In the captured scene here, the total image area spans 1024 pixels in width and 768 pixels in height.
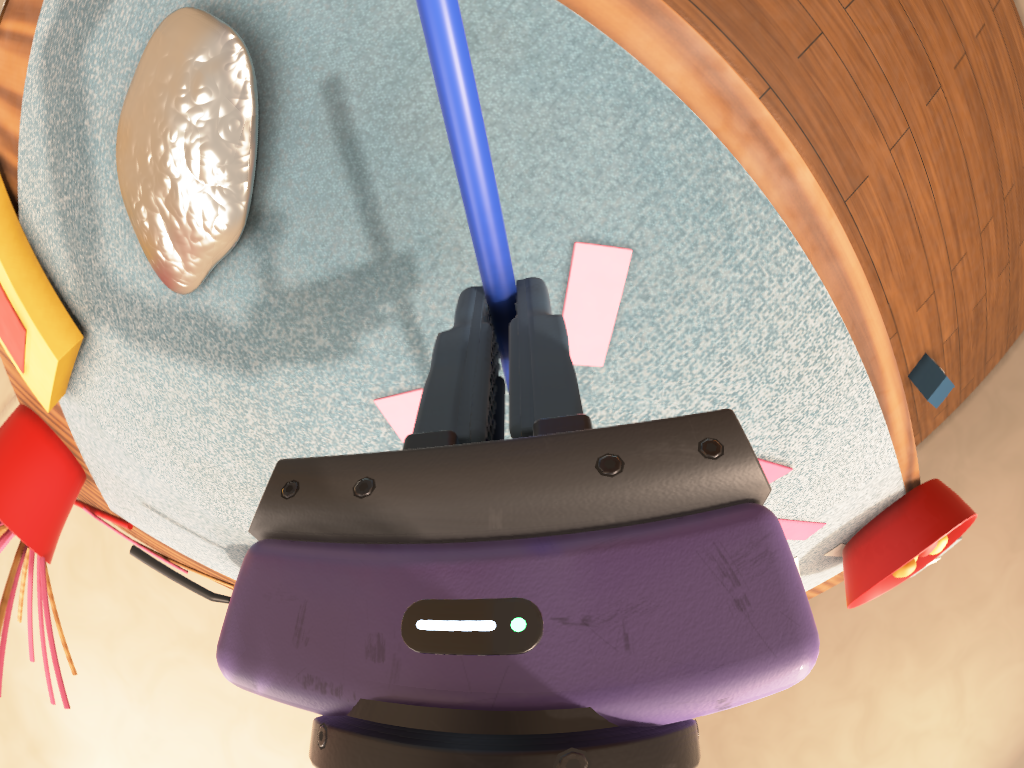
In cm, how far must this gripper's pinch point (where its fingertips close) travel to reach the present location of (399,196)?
13.4

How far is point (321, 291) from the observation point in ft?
0.866

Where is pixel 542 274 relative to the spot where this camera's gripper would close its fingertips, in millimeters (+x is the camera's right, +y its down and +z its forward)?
(22, -47, 107)

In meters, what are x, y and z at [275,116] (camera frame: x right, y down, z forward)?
(-0.150, -0.170, 0.177)

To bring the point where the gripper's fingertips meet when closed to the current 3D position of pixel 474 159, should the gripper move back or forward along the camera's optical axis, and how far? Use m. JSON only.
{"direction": "back", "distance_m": 0.049}

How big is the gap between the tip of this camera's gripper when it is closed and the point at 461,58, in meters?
0.094

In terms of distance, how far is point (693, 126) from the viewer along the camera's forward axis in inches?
7.32

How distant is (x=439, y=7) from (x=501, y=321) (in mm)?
106

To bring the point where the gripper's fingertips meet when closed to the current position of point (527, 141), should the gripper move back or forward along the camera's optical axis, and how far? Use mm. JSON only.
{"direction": "forward", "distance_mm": 49}

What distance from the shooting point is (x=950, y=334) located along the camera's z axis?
106.0 cm

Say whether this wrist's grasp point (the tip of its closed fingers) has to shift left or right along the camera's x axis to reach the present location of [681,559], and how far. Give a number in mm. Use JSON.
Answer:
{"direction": "right", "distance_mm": 25}

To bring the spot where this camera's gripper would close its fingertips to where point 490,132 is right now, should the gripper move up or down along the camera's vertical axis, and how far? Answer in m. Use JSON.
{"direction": "up", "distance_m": 0.119}

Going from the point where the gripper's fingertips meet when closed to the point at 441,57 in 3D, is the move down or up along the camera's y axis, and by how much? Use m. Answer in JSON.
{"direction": "up", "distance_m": 0.062}

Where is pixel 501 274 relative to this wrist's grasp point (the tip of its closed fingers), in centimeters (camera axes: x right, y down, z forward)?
(-0.2, -0.9, -2.4)

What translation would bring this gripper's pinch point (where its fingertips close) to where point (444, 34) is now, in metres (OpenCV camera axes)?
(-0.017, -0.067, -0.075)

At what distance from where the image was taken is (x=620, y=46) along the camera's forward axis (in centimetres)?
15.8

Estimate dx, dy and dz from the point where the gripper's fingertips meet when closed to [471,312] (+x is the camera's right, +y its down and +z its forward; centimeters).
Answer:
(-1.2, 0.4, -2.4)

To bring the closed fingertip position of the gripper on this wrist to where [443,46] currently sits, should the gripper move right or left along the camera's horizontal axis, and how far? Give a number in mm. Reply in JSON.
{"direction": "left", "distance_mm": 17}
